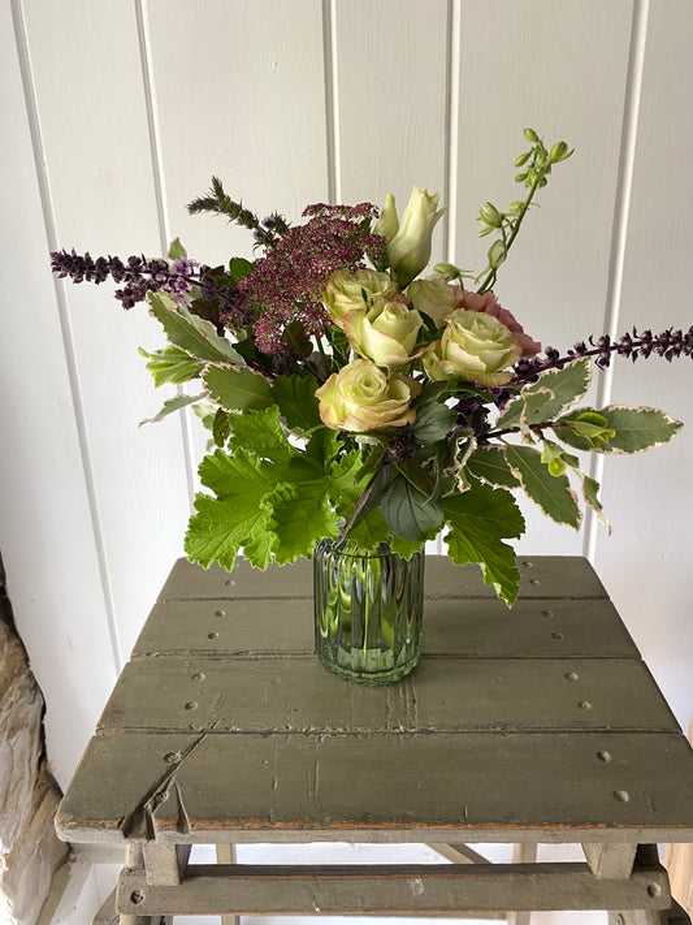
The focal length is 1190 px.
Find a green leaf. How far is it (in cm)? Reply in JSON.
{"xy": [485, 535], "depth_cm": 75.3}
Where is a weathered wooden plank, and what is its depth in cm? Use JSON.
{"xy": [388, 707], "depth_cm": 82.4}
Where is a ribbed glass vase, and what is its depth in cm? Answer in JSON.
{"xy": [367, 612], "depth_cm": 81.9}
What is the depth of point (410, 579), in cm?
82.2
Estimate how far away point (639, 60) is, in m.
0.97
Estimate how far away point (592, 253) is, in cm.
103.6
